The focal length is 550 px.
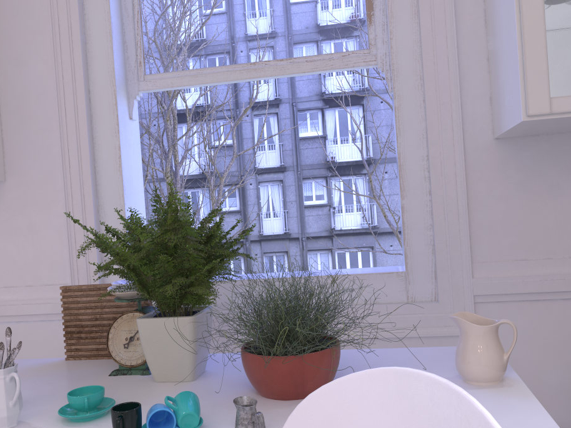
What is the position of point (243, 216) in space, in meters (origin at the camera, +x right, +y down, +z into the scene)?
(-0.41, 0.02, 5.42)

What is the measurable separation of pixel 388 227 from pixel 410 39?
340 centimetres

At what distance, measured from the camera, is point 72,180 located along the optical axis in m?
2.09

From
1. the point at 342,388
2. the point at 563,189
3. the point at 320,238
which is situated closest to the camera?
the point at 342,388

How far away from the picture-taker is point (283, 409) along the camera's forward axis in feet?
3.87

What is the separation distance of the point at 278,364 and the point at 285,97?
4.37 meters

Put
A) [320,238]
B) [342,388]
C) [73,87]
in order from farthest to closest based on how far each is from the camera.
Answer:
1. [320,238]
2. [73,87]
3. [342,388]

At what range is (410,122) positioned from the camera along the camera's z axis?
75.3 inches

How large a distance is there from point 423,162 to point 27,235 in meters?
1.50

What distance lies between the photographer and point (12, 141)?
2137mm

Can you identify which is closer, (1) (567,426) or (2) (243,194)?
(1) (567,426)

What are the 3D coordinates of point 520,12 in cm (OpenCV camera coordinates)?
(61, -53, 145)

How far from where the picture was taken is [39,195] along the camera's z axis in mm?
2120

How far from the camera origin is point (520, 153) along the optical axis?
5.96ft

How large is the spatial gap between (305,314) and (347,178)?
403cm

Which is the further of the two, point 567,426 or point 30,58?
point 30,58

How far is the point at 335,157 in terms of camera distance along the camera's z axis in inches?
207

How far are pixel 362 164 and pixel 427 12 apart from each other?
3.37 metres

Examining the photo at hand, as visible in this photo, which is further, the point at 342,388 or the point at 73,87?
the point at 73,87

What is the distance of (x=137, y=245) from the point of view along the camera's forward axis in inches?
54.1

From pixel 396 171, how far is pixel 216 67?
330 cm

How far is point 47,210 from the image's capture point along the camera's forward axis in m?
2.12

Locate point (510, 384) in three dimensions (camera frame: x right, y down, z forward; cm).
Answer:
(51, 38, 123)
